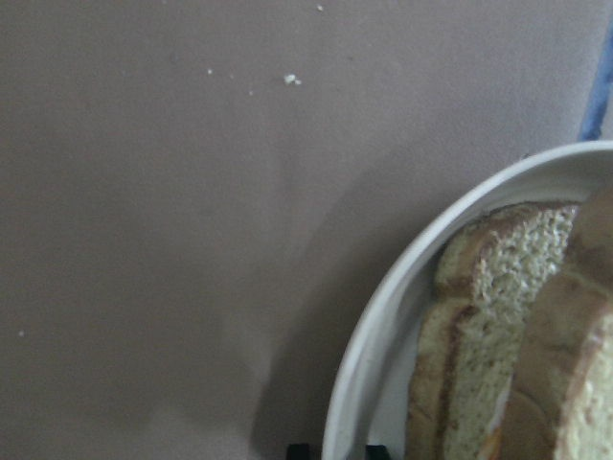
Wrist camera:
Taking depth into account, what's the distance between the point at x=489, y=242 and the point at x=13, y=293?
5.9 in

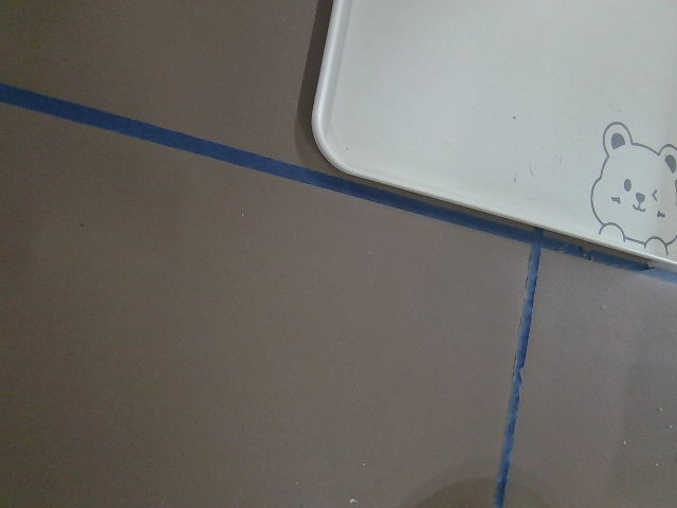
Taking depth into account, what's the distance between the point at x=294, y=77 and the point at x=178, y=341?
7.1 in

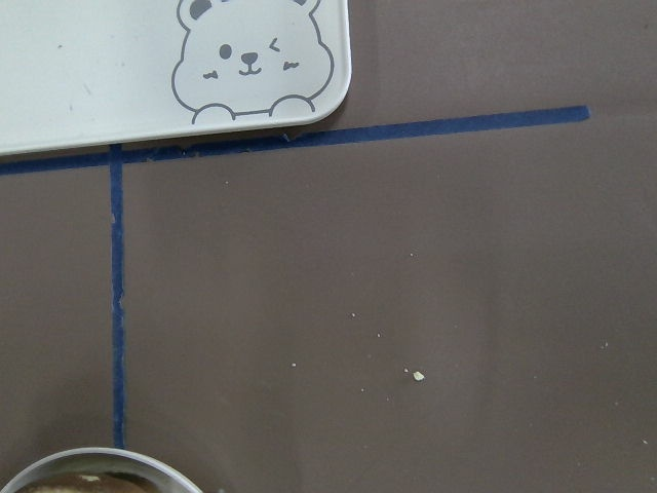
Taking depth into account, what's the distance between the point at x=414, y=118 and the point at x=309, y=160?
3.0 in

